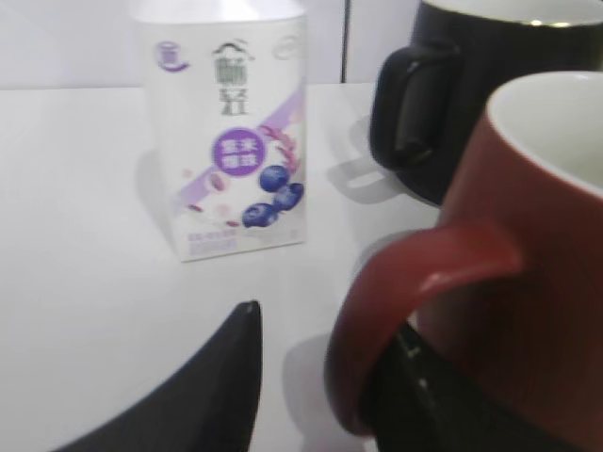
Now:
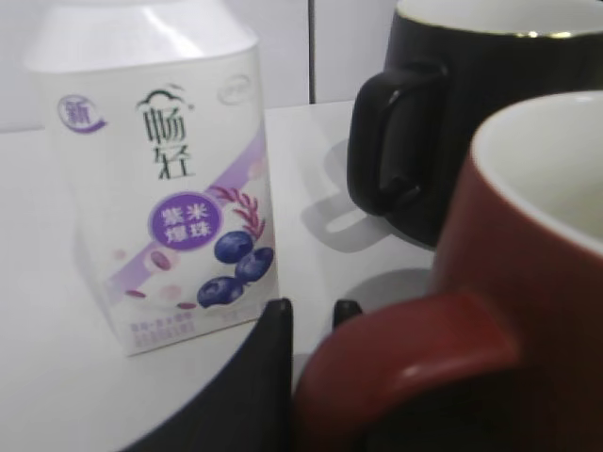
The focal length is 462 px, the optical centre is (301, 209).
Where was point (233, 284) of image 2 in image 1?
[270, 211]
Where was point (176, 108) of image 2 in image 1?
[241, 59]
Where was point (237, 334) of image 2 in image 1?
[270, 256]
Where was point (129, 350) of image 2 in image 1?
[184, 257]
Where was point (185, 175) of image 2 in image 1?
[241, 114]
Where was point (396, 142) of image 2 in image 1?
[413, 110]
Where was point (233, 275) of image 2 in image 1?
[271, 203]
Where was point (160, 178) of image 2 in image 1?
[223, 114]
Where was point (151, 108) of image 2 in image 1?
[222, 57]
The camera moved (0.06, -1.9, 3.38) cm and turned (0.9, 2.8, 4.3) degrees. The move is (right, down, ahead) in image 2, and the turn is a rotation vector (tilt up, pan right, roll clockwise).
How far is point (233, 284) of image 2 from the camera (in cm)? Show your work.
Match in image 1: (270, 211)
Lens distortion: small
With the camera's turn undone = (270, 211) rotated by (-0.9, -2.8, -4.3) degrees = (248, 221)
Parallax in y = 221 - 284 = -63 px
Pixels from centre = 221 - 209 = 12 px
Depth = (focal length · move down - pixels from centre · move ahead) / parallax = (462 · (-1.9) - 12 · 3.38) / (-63) = (-877.8 - 40.56) / (-63) = -918.36 / (-63) = 14.6 cm
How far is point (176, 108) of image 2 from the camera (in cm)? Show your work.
Match in image 1: (241, 59)
Lens distortion: small
With the camera's turn undone = (241, 59) rotated by (-0.9, -2.8, -4.3) degrees = (207, 72)
Parallax in y = 72 - 108 = -36 px
Pixels from centre = 72 - 209 = -137 px
Depth = (focal length · move down - pixels from centre · move ahead) / parallax = (462 · (-1.9) - (-137) · 3.38) / (-36) = (-877.8 - (-463.06)) / (-36) = -414.74 / (-36) = 11.5 cm
